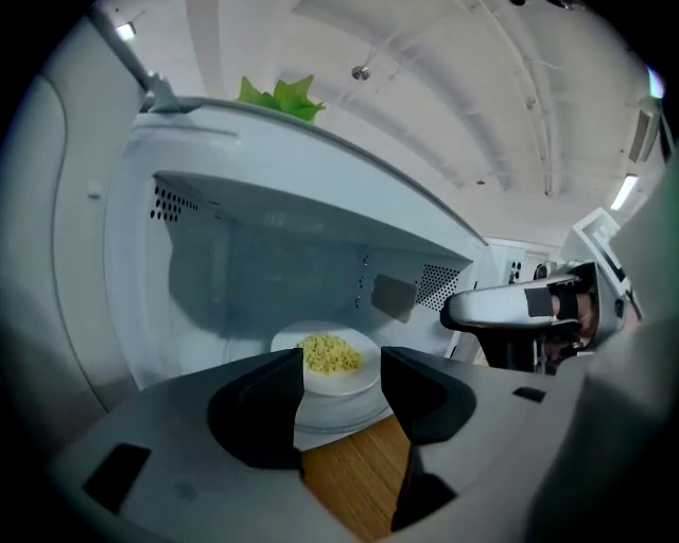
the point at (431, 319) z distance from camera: 0.22 metres
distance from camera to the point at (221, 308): 0.23 metres
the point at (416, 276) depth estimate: 0.25 metres
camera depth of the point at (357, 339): 0.25 metres
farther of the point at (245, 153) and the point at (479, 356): the point at (479, 356)
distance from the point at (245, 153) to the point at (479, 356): 0.34 metres
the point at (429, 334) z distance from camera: 0.21 metres
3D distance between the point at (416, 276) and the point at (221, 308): 0.33 metres
